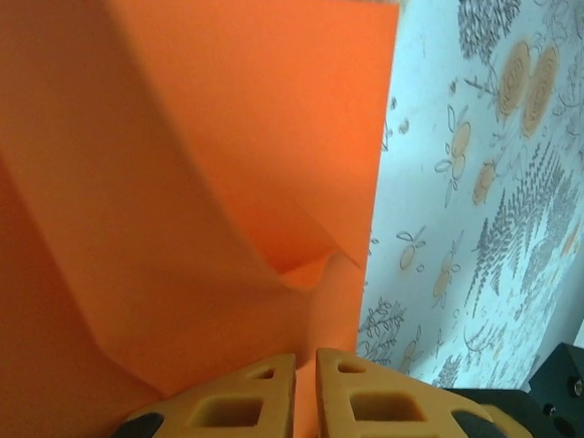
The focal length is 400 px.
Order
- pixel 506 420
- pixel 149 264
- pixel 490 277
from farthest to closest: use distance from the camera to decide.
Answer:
pixel 490 277 → pixel 506 420 → pixel 149 264

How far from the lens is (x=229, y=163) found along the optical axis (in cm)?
6.2

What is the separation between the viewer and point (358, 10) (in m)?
0.073

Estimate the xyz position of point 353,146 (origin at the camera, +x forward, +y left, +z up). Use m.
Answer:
(0.083, -0.013, 0.015)

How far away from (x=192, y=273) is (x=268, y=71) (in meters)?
0.034

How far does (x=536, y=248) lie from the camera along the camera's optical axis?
29.6 cm

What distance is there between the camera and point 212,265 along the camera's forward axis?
65 mm

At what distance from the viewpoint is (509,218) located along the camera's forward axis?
0.207 meters

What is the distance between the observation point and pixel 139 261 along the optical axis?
56 millimetres

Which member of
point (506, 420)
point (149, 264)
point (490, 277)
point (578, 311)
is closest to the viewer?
point (149, 264)

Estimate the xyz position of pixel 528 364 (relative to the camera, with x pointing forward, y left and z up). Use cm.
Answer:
(55.3, -33.7, -20.7)

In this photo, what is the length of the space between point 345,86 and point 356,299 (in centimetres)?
5.6

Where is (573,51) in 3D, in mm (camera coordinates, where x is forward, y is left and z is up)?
(196, -142, 84)

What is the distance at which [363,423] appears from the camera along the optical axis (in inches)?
2.36

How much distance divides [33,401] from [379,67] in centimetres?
8.2

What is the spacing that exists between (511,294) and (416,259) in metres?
0.196

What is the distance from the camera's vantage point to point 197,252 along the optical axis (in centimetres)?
6.2

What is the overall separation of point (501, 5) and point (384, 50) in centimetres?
6.5

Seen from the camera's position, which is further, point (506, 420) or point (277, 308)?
point (506, 420)

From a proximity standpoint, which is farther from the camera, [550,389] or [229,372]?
[550,389]

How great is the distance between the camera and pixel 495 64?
129mm

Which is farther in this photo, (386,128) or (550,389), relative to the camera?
(550,389)

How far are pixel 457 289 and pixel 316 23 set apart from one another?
0.149 metres
